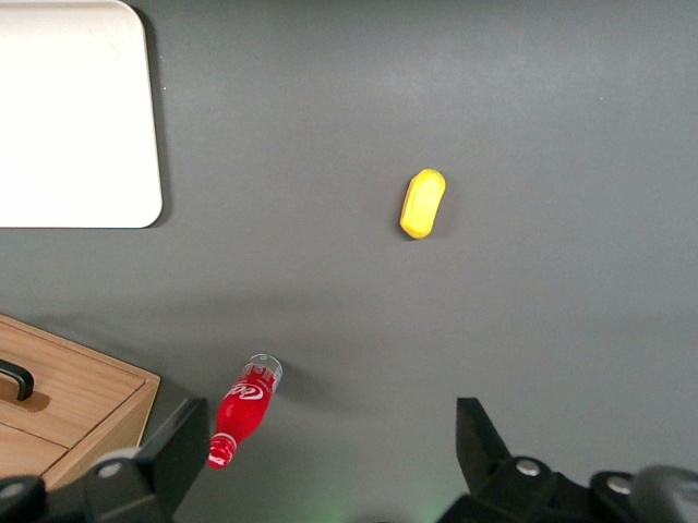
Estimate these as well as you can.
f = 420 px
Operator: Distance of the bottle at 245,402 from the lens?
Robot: about 0.476 meters
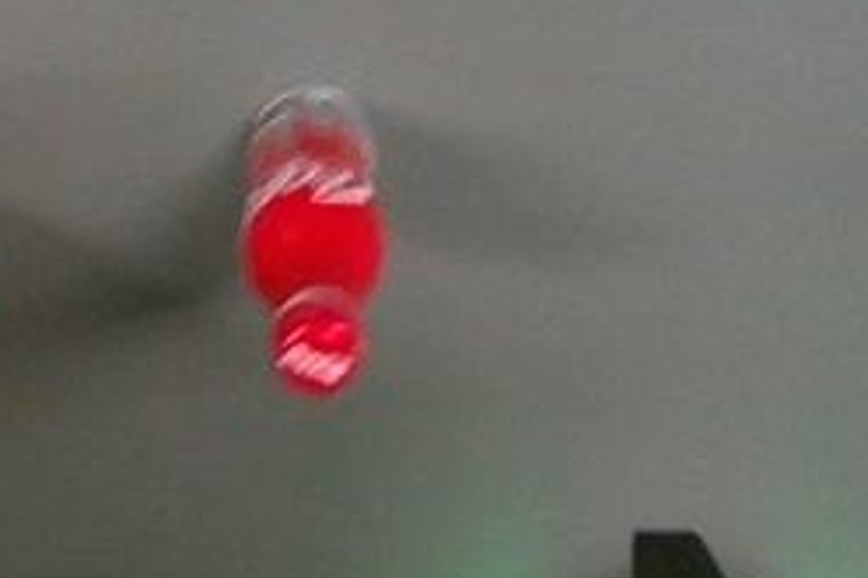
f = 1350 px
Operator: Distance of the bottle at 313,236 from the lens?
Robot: about 0.468 meters
